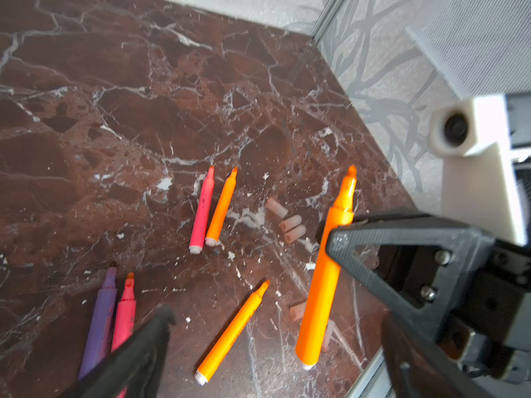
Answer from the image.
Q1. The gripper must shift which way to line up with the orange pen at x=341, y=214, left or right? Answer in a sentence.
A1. Aligning the TCP with the orange pen at x=341, y=214 requires a shift to the right.

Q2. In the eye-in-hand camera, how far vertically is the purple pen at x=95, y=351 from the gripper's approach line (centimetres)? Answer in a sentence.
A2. From the hand camera's perspective, the purple pen at x=95, y=351 is offset from the gripper centerline by 10.9 centimeters down.

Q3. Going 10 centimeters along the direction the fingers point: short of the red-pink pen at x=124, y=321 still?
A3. nope

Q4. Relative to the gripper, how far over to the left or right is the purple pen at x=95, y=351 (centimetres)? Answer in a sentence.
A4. The lateral move that lines the hand up with the purple pen at x=95, y=351 is 15.3 centimeters left.

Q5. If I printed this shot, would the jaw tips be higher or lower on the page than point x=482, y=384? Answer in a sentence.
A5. In the shot, the jaw tips appear higher than point x=482, y=384.

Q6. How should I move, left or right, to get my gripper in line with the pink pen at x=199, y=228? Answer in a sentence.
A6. In the photo, the pink pen at x=199, y=228 is found to the left of the gripper.

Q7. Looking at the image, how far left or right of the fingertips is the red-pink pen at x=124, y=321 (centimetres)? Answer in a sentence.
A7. Compared with the fingertips, the red-pink pen at x=124, y=321 sits off to the side by 13.9 centimeters left.

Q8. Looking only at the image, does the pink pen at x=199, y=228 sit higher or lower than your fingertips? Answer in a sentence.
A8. In the image, the pink pen at x=199, y=228 appears higher than the fingertips.

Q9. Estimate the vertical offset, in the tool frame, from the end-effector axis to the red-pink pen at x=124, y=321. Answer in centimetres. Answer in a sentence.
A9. The up/down offset of the red-pink pen at x=124, y=321 from the tool axis, in the gripper frame, is 10.3 centimeters down.

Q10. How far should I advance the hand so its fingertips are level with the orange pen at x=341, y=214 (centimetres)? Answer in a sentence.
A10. The approach-axis offset between the TCP and the orange pen at x=341, y=214 is 5.4 centimeters.

